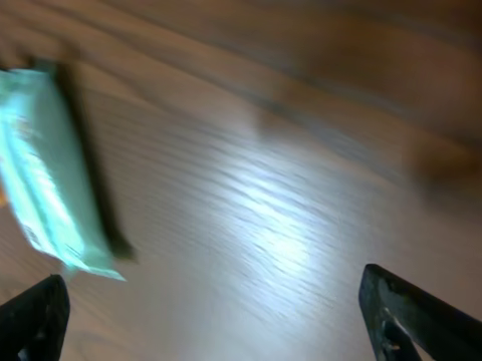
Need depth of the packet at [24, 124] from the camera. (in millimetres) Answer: 158 mm
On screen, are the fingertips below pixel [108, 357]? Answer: No
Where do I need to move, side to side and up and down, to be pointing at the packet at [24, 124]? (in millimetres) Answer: Left by 89 mm, up by 29 mm
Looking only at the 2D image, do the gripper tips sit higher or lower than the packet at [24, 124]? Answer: Lower
